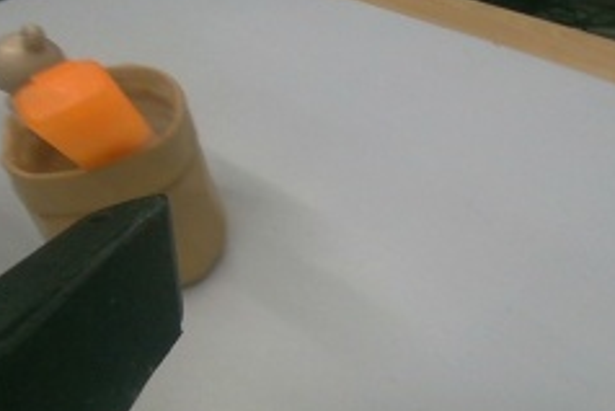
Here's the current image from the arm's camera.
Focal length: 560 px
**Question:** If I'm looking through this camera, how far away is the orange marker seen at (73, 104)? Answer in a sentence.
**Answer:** The orange marker seen at (73, 104) lies at roughly 16.3 cm from the camera.

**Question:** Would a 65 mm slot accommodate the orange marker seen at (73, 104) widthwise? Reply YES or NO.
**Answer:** YES

